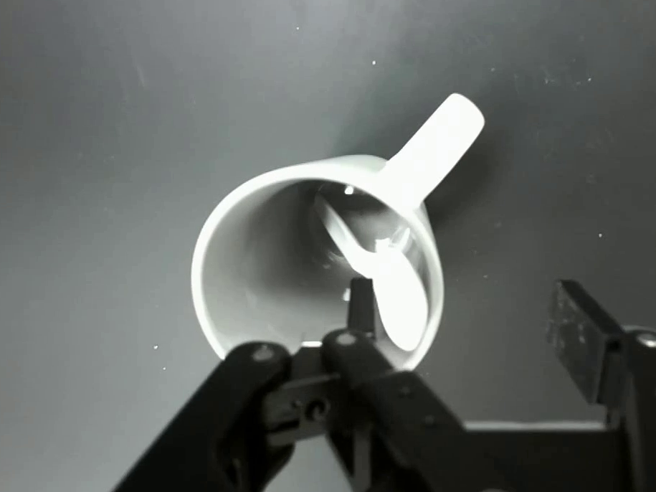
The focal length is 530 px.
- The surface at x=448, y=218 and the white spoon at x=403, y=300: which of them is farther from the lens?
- The surface at x=448, y=218 is further away.
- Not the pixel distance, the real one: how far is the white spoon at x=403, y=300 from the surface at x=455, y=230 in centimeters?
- roughly 12.9 cm
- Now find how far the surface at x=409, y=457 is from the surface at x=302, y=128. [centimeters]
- 23.6 cm
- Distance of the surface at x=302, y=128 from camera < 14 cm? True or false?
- False
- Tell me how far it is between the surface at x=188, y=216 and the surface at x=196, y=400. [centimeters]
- roughly 22.9 cm
